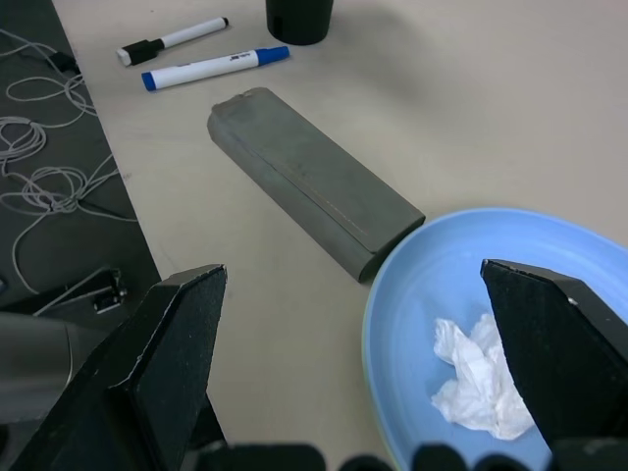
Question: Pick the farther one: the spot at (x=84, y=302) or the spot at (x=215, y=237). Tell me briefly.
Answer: The spot at (x=84, y=302) is deeper.

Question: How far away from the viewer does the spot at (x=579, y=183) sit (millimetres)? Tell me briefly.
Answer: Roughly 279 millimeters from the viewpoint.

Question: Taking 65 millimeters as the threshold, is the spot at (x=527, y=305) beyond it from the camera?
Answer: Yep

